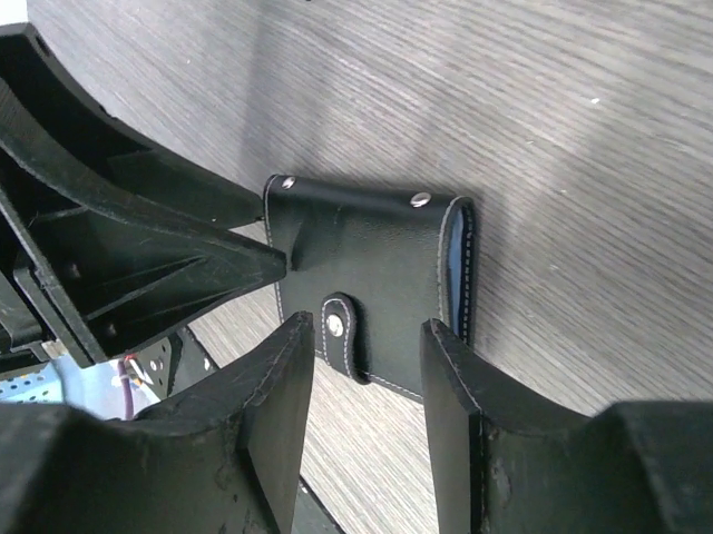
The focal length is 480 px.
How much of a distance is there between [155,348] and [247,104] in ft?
0.759

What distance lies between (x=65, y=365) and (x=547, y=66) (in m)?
0.736

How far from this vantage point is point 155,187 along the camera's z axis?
0.221 metres

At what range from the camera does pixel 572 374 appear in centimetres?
15.0

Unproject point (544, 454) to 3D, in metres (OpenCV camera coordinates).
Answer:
(0.019, 0.018, 0.046)

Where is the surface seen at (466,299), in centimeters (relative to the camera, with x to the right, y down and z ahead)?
(3.8, 1.1, 16.7)

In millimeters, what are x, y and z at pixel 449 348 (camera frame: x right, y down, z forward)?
(21, 19, 109)

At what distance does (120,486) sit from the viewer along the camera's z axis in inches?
1.69

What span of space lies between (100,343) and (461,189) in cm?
14.2

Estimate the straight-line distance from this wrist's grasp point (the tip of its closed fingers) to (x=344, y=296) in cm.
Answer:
4.6

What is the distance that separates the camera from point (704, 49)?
10.8cm

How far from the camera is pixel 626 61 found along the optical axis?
0.395 feet

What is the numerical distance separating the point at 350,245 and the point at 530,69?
0.087 m

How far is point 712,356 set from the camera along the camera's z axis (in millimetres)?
121

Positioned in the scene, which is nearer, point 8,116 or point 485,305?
point 8,116

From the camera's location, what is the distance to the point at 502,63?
0.144 m

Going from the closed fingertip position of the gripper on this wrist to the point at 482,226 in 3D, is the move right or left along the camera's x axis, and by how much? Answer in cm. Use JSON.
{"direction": "right", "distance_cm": 4.0}

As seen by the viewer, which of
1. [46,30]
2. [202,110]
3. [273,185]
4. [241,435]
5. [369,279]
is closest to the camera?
[241,435]

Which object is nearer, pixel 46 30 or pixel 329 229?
pixel 329 229

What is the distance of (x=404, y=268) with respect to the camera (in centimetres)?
17.0

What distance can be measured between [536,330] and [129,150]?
180 millimetres

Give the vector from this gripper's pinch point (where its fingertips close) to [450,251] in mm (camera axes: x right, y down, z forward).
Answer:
(28, -22, 9)

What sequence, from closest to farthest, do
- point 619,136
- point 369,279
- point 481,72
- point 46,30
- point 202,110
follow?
point 619,136 → point 481,72 → point 369,279 → point 202,110 → point 46,30

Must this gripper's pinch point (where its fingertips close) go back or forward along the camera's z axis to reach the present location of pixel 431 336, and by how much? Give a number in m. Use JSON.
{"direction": "back", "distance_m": 0.031}

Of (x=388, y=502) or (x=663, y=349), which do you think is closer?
(x=663, y=349)

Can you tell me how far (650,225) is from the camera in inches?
4.91
